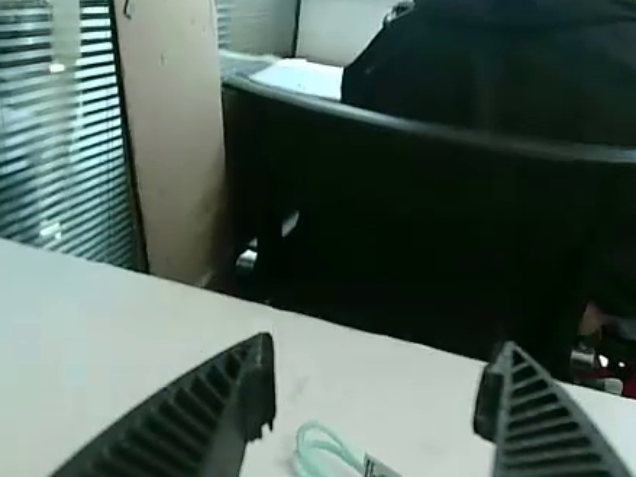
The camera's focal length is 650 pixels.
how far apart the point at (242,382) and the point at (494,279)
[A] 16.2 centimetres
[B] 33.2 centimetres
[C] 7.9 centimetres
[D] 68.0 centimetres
D
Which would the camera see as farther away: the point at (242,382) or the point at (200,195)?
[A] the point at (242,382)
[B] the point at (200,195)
B
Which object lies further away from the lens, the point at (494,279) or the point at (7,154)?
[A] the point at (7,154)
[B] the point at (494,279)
A
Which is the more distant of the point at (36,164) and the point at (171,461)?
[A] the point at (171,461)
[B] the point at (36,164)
B
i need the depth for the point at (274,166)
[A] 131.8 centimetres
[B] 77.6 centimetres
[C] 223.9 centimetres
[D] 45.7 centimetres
B
